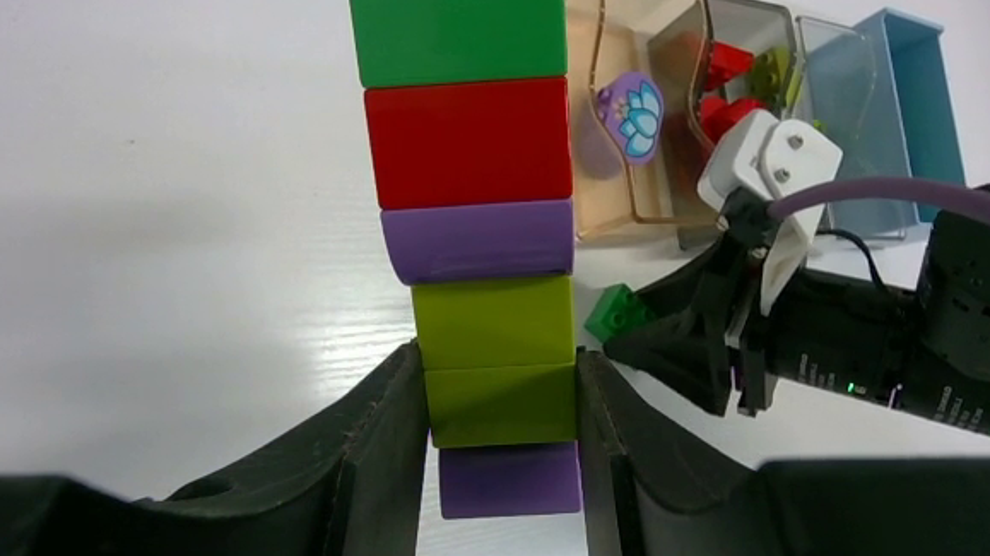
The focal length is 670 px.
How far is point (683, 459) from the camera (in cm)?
8.3
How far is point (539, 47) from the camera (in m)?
0.101
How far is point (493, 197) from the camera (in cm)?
10.9
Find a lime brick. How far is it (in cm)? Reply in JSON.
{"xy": [483, 324], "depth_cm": 13.0}
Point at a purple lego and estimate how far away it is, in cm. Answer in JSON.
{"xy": [495, 481], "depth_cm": 14.6}
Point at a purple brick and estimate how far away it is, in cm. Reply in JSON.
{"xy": [486, 242], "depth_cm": 11.3}
